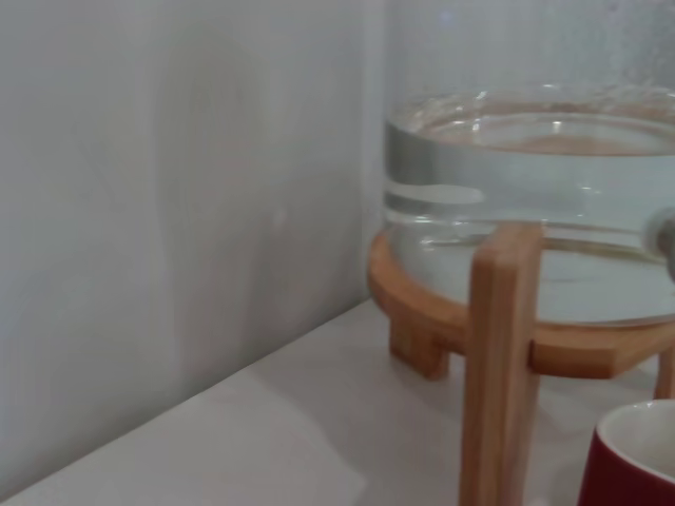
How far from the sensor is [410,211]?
251 mm

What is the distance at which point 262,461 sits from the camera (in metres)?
0.31

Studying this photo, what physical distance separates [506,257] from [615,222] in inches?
2.13

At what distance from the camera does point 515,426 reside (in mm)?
214

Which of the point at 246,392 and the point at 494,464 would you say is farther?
the point at 246,392

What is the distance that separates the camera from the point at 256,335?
1.307 feet

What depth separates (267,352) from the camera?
41.0 cm

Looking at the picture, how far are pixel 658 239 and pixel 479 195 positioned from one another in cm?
5.9

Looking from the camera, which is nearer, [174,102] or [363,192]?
[174,102]

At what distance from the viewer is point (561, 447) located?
31.7 cm

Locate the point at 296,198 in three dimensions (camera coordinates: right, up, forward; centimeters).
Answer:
(-2.1, 3.5, 39.2)

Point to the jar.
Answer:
(538, 201)

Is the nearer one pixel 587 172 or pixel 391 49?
pixel 587 172

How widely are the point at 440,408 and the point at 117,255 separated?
0.606 ft

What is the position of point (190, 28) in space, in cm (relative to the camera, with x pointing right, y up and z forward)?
(-6.6, 10.7, 30.5)

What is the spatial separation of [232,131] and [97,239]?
91 millimetres

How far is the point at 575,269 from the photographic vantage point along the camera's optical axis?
0.22 meters

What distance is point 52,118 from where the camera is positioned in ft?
0.89
